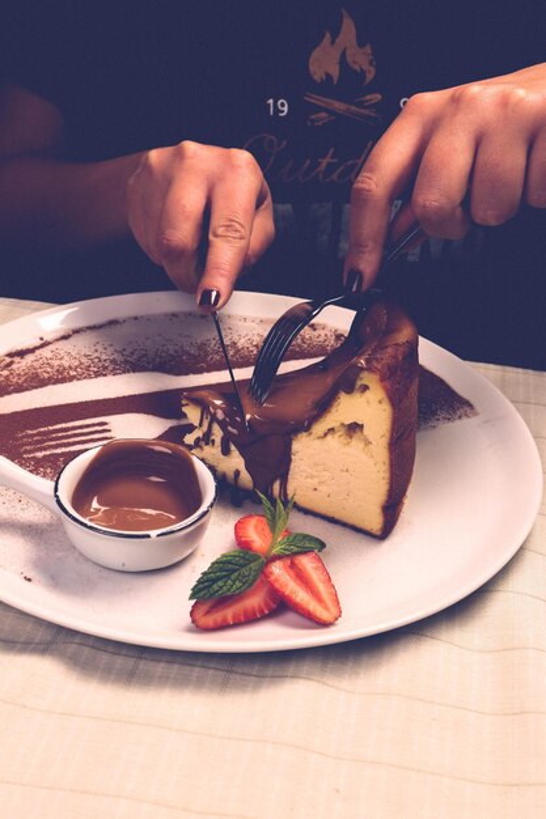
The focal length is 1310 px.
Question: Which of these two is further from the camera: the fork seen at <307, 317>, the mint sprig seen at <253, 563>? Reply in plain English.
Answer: Between the fork seen at <307, 317> and the mint sprig seen at <253, 563>, the more distant from the lens is the fork.

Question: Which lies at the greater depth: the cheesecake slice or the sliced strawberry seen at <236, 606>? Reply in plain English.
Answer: In this photo, of the cheesecake slice and the sliced strawberry seen at <236, 606>, the more distant one is the cheesecake slice.

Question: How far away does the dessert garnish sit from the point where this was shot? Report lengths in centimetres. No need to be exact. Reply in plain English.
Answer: The distance between the lens and the dessert garnish is 61 cm.

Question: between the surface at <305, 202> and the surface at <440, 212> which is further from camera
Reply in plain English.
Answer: Given the surface at <305, 202> and the surface at <440, 212>, the farther one from the lens is the surface at <305, 202>.

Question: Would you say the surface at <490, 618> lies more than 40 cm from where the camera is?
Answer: yep

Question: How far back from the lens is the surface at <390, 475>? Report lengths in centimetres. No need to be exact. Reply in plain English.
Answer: Along the camera's viewing axis, the surface at <390, 475> is 69 cm out.

